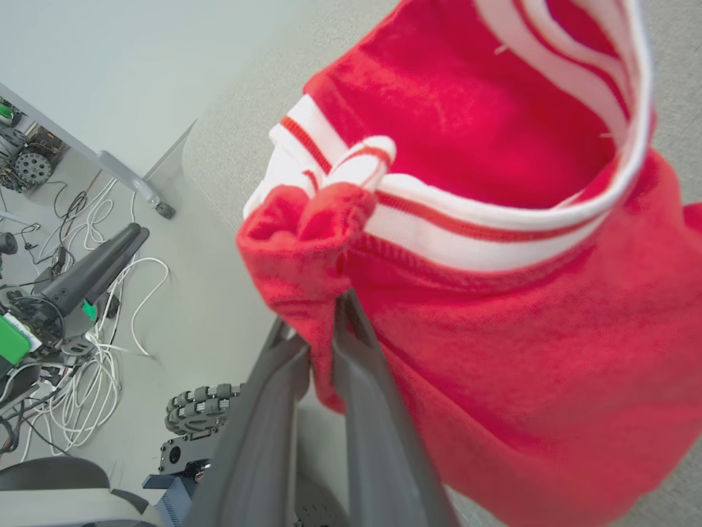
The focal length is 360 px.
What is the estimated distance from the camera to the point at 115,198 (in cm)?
135.1

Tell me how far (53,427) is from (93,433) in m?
0.215

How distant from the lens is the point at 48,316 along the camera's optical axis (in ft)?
0.731

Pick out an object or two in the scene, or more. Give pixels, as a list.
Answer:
- garment (537, 366)

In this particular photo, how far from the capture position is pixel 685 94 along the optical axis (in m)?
0.193

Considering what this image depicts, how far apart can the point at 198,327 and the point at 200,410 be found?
36.3cm

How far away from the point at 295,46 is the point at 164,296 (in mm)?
715

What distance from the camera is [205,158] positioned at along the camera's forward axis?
1.694 feet

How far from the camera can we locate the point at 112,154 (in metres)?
1.025

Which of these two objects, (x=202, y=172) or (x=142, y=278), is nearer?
(x=202, y=172)

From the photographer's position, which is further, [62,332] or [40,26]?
[40,26]

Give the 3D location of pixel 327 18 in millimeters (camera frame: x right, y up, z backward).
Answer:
(-30, 318, -460)

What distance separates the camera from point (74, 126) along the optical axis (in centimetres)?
93.7

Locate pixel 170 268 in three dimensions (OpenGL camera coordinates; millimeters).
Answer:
(-501, -13, -956)

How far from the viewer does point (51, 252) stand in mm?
1407

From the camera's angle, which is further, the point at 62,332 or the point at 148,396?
the point at 148,396

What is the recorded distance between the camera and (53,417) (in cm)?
92.7

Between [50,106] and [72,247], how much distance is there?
0.648m
